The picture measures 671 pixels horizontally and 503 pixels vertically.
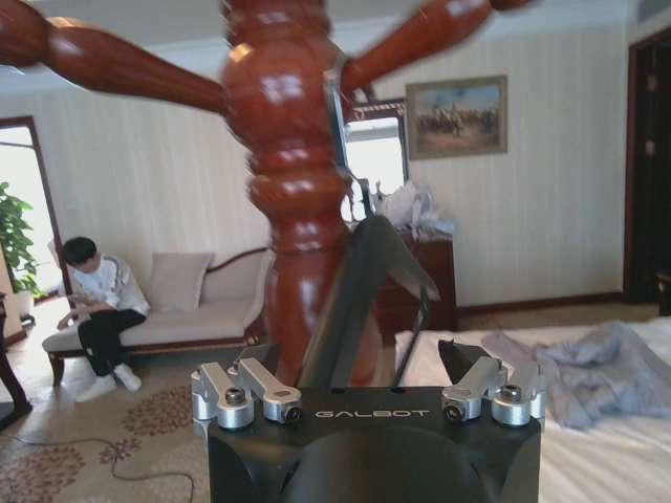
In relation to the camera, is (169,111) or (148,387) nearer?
(148,387)

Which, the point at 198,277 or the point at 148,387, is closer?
the point at 148,387

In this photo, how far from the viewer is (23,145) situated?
353.2 cm

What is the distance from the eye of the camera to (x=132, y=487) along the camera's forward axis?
6.236 feet

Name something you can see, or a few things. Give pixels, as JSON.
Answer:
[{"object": "wooden pole", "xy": [295, 209]}, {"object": "clothes hanger", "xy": [362, 282]}]

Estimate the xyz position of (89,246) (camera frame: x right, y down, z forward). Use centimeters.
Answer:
(-162.2, -6.9, 267.8)

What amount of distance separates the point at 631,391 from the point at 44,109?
426.9 cm

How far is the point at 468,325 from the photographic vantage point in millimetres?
3442

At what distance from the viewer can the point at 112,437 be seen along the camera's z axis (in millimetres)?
2325

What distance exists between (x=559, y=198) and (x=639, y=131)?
0.75 m

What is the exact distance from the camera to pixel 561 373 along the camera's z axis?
119.6 cm

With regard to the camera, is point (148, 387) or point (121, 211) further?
point (121, 211)

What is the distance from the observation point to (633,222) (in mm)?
3371

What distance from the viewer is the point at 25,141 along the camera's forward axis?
3494 mm

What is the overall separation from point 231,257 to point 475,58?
2.59 metres

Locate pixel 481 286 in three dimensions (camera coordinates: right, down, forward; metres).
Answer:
(1.263, 0.258, 3.633)

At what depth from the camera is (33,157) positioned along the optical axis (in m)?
3.53

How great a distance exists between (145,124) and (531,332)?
327.6 cm
